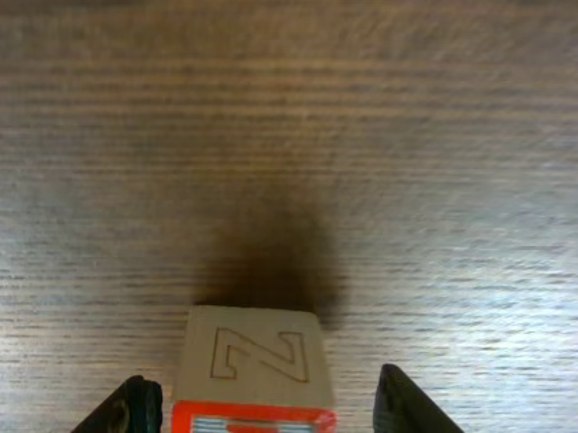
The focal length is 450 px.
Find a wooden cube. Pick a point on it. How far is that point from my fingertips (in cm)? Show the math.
Where the fingertips would meet: pixel (247, 398), depth ≈ 9.5 cm
Wooden cube: pixel (255, 418), depth ≈ 8.1 cm
Ahead = object depth - fingertip depth = 8.1 - 9.5 = -1.4 cm
Right of the fingertips ≈ 0.2 cm
Down from the fingertips ≈ -0.1 cm
Total distance = √(ahead² + right² + down²) = √((-1.4)² + 0.2² + (-0.1)²) = 1.4 cm
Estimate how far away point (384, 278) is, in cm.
10.2
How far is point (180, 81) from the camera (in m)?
0.085
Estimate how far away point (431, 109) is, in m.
0.086
